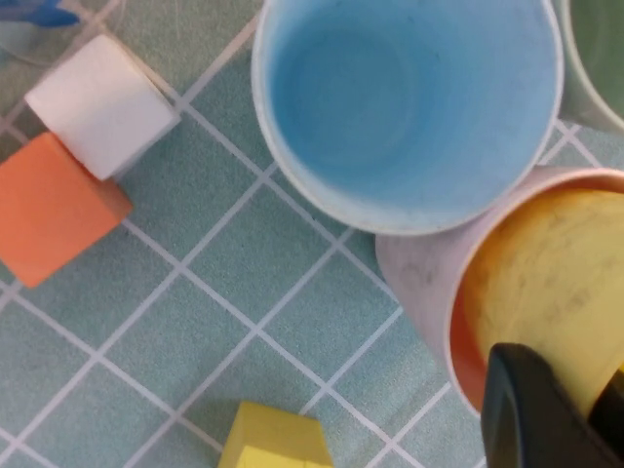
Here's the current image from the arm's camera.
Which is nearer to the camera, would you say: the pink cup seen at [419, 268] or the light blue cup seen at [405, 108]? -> the pink cup
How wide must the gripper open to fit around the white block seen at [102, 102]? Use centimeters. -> 3.3 cm
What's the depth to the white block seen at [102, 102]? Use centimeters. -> 19.0 cm
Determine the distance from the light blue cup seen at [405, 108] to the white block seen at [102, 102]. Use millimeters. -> 106 mm
